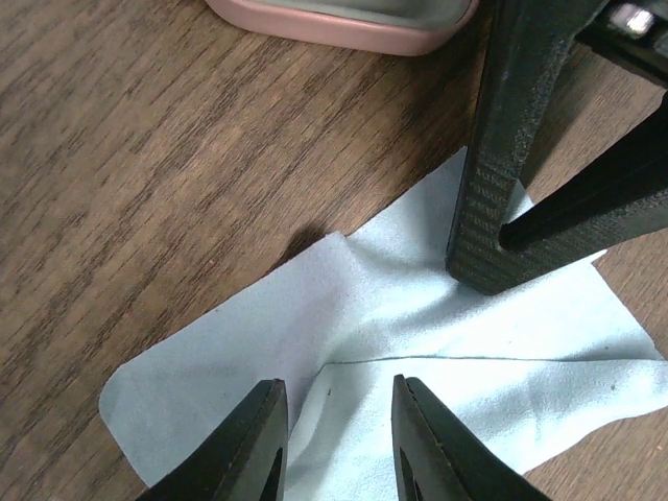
depth at the spot at pixel x=509, y=179	8.4 cm
lens-to-spot at pixel x=432, y=90 distance	11.3 cm
Euclidean the spot at pixel x=509, y=179–the spot at pixel x=432, y=90	4.2 cm
farther one between the spot at pixel x=519, y=418 and the spot at pixel x=95, y=438	The spot at pixel x=519, y=418
the spot at pixel x=494, y=339 distance to camera	11.9 cm
line length the spot at pixel x=379, y=209 to the spot at pixel x=95, y=438	9.1 cm
the spot at pixel x=326, y=266 depth	10.8 cm
